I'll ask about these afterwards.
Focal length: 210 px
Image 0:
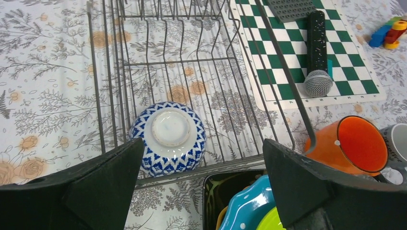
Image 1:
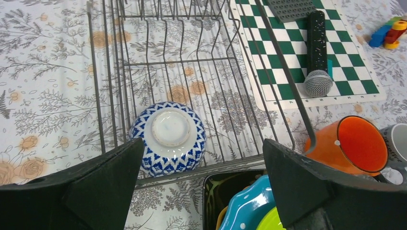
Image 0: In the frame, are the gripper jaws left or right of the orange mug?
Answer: Left
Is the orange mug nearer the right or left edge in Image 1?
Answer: Right
